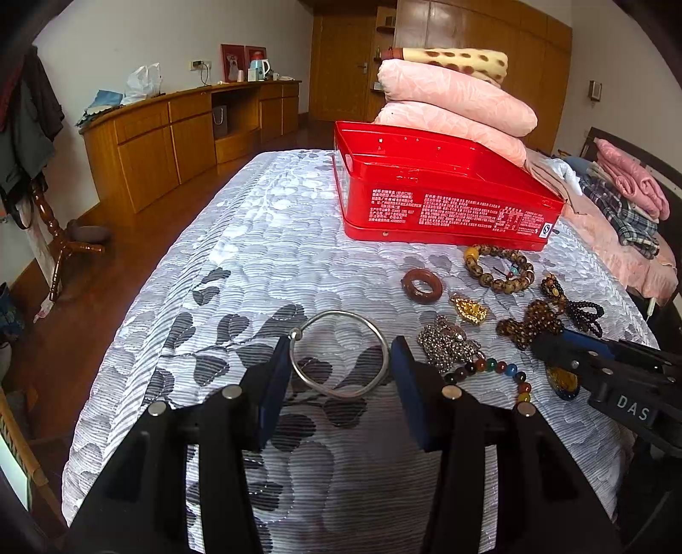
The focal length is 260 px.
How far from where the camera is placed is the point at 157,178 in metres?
1.137

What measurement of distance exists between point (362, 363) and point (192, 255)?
15.8 cm

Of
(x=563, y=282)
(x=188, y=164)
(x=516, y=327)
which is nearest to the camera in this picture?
(x=516, y=327)

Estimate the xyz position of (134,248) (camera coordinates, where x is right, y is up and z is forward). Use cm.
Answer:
(-102.2, 15.4, 98.0)

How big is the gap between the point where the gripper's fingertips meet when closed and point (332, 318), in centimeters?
3.0

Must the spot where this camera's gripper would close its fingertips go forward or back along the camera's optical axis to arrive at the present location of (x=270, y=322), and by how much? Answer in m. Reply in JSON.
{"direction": "forward", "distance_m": 0.019}

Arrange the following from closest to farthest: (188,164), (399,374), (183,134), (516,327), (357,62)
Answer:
(399,374), (516,327), (183,134), (188,164), (357,62)

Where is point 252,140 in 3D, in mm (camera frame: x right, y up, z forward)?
(-730, 1126, 1813)

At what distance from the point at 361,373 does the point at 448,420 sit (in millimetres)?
68

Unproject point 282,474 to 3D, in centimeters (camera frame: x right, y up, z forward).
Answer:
(-2.6, -8.3, 8.8)

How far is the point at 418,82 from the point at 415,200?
0.878m

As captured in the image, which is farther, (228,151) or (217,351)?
(228,151)

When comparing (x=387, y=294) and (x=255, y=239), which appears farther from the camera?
(x=255, y=239)

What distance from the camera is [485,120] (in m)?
0.754

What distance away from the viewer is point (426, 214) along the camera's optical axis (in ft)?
0.677

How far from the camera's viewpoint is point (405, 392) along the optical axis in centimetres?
9.1

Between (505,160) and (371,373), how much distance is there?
14.09 inches

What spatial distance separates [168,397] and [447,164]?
1.544 feet

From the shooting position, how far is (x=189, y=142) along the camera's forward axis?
4.128ft

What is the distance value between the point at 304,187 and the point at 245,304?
0.621 ft

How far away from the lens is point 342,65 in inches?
113.89

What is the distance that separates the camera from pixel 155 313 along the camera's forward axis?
14.3 cm

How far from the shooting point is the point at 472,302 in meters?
0.172

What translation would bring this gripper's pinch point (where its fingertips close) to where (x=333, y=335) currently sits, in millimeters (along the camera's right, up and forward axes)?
(-5, 3, 18)

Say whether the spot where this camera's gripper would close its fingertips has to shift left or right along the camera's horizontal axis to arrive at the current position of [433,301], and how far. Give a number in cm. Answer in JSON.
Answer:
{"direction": "right", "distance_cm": 6.2}

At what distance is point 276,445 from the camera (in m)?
0.097

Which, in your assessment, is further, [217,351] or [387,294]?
[387,294]
